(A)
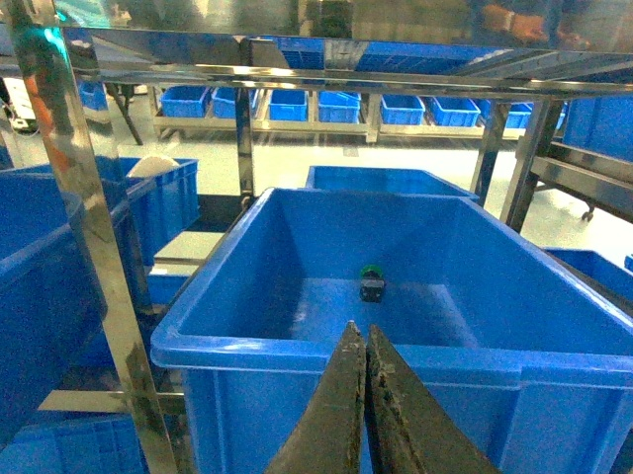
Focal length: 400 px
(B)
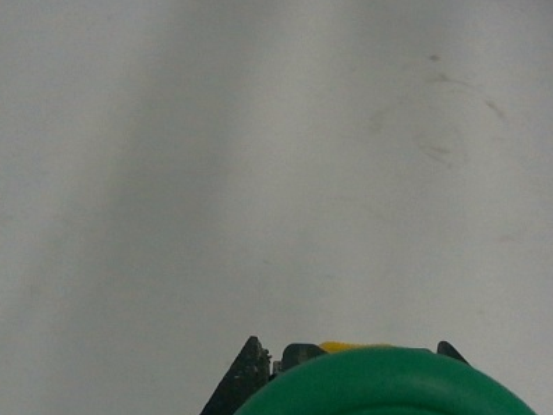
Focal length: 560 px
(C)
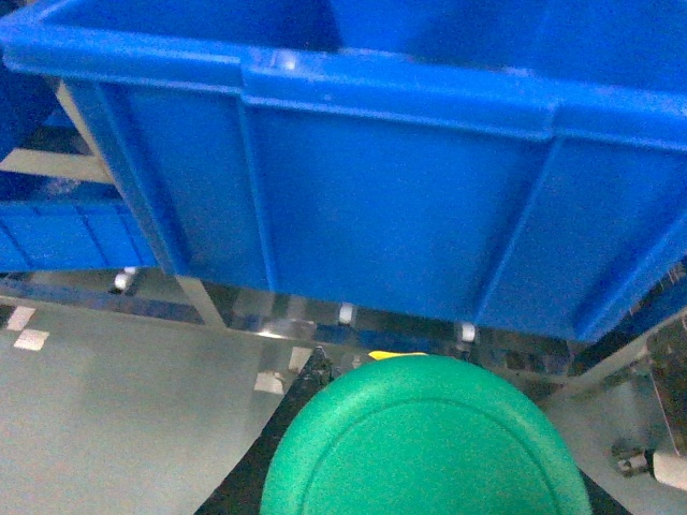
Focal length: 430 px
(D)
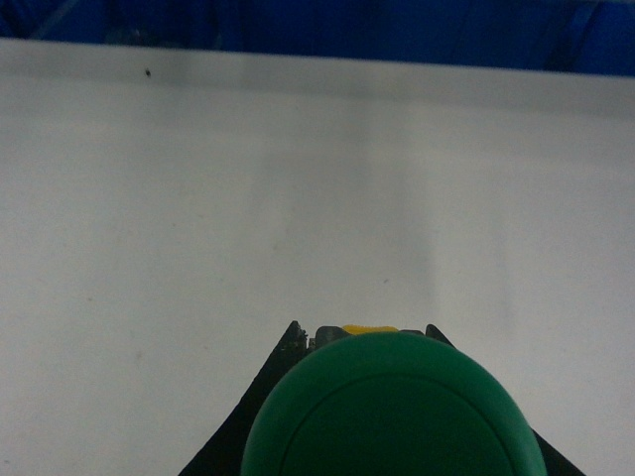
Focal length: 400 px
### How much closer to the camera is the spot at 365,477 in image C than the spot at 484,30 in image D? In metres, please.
0.458 meters

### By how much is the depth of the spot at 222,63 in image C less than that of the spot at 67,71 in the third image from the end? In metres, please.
0.175 meters

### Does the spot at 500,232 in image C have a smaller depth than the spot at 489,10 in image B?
yep

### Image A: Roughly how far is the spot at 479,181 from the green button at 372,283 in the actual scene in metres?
0.602 meters

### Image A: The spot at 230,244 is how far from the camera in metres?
0.426 meters

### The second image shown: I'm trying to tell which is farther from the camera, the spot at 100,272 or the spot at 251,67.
the spot at 251,67

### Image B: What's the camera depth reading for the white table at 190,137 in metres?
0.319 meters

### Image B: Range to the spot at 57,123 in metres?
0.326 meters

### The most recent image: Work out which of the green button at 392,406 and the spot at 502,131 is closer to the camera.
the green button at 392,406

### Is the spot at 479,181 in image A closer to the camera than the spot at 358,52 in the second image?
nope

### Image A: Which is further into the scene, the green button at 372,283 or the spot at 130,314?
the green button at 372,283

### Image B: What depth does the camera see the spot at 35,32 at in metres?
0.376 meters

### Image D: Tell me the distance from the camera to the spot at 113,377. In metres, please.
0.191 meters

